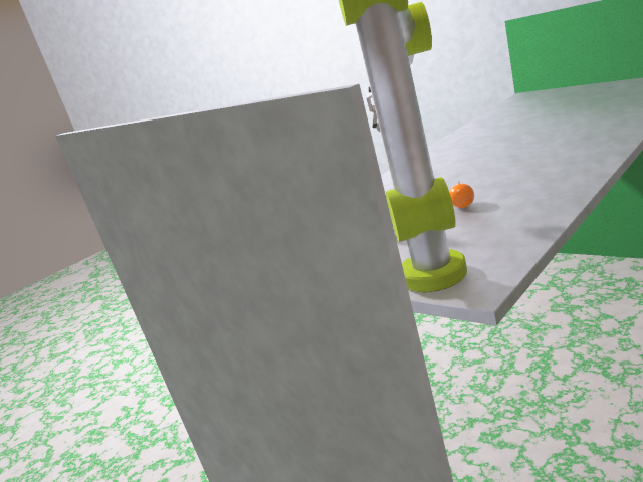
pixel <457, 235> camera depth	1.350m
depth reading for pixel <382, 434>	0.932m
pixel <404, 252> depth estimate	1.342m
